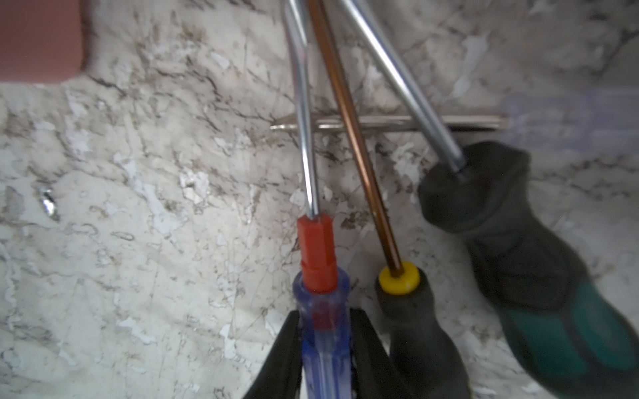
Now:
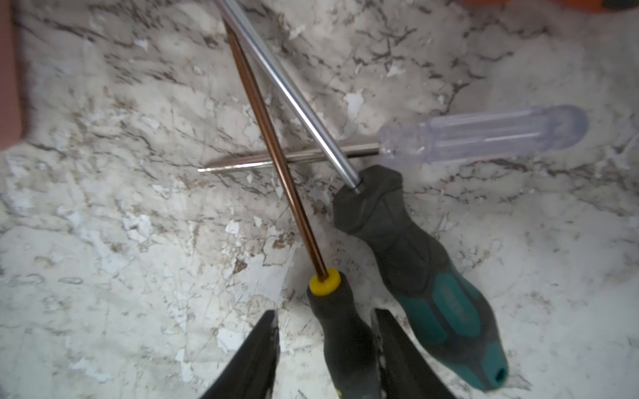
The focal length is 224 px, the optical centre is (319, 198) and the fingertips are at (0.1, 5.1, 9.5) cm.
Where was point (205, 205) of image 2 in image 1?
[271, 168]
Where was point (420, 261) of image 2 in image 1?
[556, 272]
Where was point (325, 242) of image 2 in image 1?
[404, 229]
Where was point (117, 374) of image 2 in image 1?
[161, 339]
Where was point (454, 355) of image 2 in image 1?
[597, 393]
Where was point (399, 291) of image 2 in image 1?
[518, 306]
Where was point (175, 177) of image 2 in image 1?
[241, 130]
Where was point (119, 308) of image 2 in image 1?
[168, 272]
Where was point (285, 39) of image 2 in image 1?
out of view
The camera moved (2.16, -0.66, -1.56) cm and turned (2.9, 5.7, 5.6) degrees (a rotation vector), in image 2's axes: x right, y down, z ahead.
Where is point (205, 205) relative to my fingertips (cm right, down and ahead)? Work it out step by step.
Same point in image 1: (271, 168)
Lens distortion: small
Corrected for the turn = (271, 168) rotated by (-2.9, -5.7, -5.6) degrees = (245, 185)
Parallax in x = 245 - 205 = 40 px
Pixels from centre = 245 - 319 = -74 px
Depth = (focal length × move right - pixels from centre × move ahead) / parallax = (224 × 2.16 - (-74) × (-1.56)) / 40 = (483.84 - 115.44) / 40 = 368.4 / 40 = 9.2 cm
Right of the camera = (x - centre x) × depth / focal length = (205 - 319) × 9.2 / 224 = -4.7 cm
Down from the camera = (y - centre y) × depth / focal length = (205 - 198) × 9.2 / 224 = 0.3 cm
Offset = (right, down, depth) - fingertips = (-4.7, 0.3, 9.2) - (0.1, 5.1, 9.5) = (-4.8, -4.8, -0.3) cm
Would the fingertips close on that exact spot? no
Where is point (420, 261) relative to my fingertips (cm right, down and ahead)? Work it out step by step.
Same point in image 1: (556, 272)
Lens distortion: small
Corrected for the turn = (556, 272) rotated by (-2.9, -5.7, -5.6) degrees = (522, 256)
Parallax in x = 522 - 420 = 102 px
Pixels from centre = 522 - 319 = 203 px
Depth = (focal length × move right - pixels from centre × move ahead) / parallax = (224 × 2.16 - 203 × (-1.56)) / 102 = (483.84 - (-316.68)) / 102 = 800.52 / 102 = 7.8 cm
Right of the camera = (x - centre x) × depth / focal length = (420 - 319) × 7.8 / 224 = 3.5 cm
Down from the camera = (y - centre y) × depth / focal length = (261 - 198) × 7.8 / 224 = 2.2 cm
Offset = (right, down, depth) - fingertips = (3.5, 2.2, 7.8) - (0.1, 5.1, 9.5) = (3.4, -2.9, -1.7) cm
Would the fingertips close on that exact spot? no
